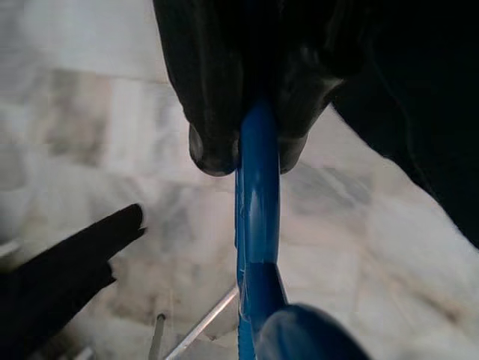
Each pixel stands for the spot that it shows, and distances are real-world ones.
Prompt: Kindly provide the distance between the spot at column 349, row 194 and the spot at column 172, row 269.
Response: About 25.3 inches.

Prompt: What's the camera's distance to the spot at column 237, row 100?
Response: About 2.5 inches.

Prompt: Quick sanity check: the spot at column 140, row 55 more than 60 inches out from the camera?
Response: No.

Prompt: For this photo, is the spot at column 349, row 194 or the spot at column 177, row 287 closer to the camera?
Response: The spot at column 349, row 194.

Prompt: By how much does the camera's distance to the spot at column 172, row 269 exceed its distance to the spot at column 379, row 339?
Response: About 8.4 inches.

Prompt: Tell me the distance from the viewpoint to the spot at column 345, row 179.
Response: About 28.7 inches.

